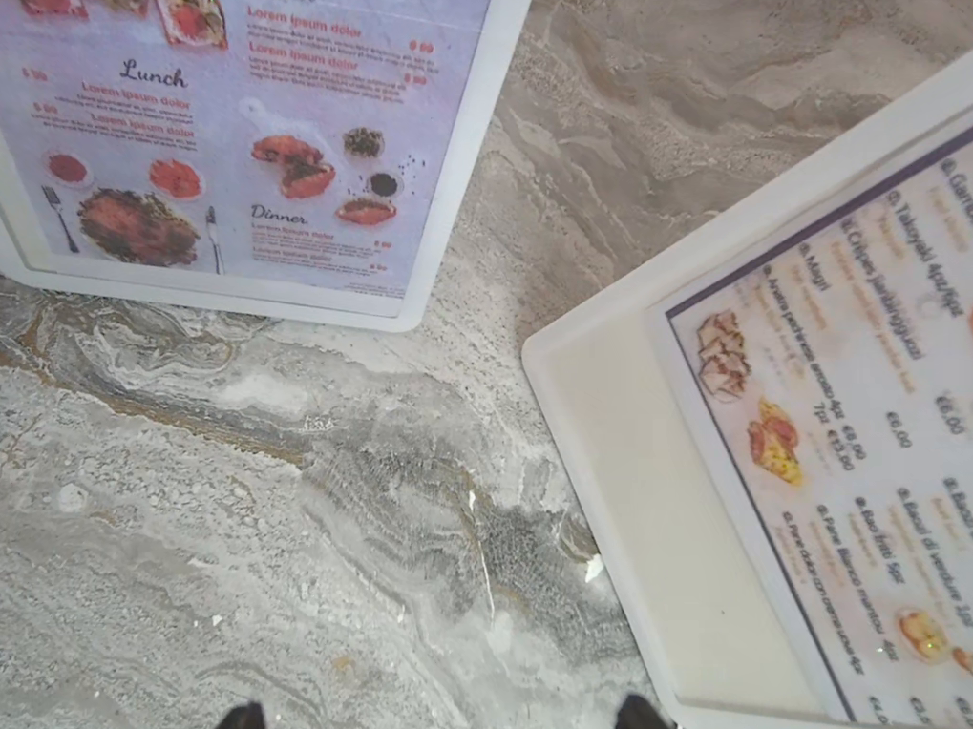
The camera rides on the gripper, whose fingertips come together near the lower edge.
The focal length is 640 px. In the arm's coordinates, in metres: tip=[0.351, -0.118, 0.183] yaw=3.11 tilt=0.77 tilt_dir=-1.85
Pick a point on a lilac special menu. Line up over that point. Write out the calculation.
Lilac special menu: at (193, 45)
Going straight down, the gripper lands at: (344, 618)
Gap right in the picture: about -0.054 m
Gap up in the picture: about 0.145 m
Picture right, in the arm's axes = (cos(yaw), sin(yaw)) = (cos(3.11), sin(3.11)) = (-1.000, 0.032)
Picture up, in the arm's axes = (-sin(yaw), cos(yaw)) = (-0.032, -1.000)
Move = gap right * picture right + gap up * picture up = -0.054 * (-1.000, 0.032) + 0.145 * (-0.032, -1.000) = (0.049, -0.147) m
New position = tip + move = (0.351, -0.118) + (0.049, -0.147) = (0.400, -0.265) m
Length of the move = sqrt(0.049^2 + (-0.147)^2) = 0.155 m
Already lined up (within 0.02 m)? 0.155 >= 0.02, so no
